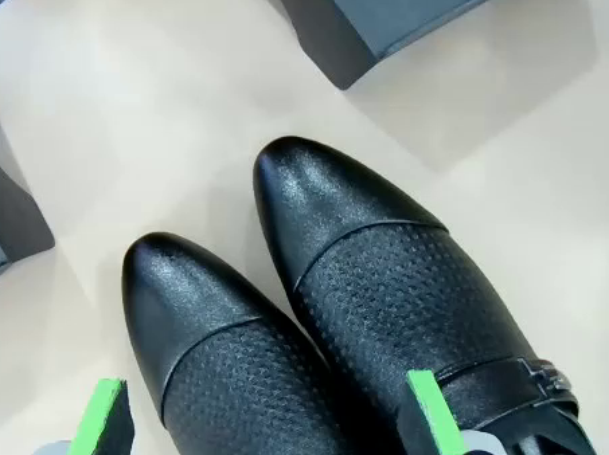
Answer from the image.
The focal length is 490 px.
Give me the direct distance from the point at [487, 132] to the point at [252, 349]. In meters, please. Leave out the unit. 0.179
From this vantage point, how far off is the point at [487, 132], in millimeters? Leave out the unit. 266
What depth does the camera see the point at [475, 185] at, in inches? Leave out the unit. 10.3
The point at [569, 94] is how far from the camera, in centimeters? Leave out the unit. 26.9
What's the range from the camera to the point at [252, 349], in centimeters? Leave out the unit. 20.0
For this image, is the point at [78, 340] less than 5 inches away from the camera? no
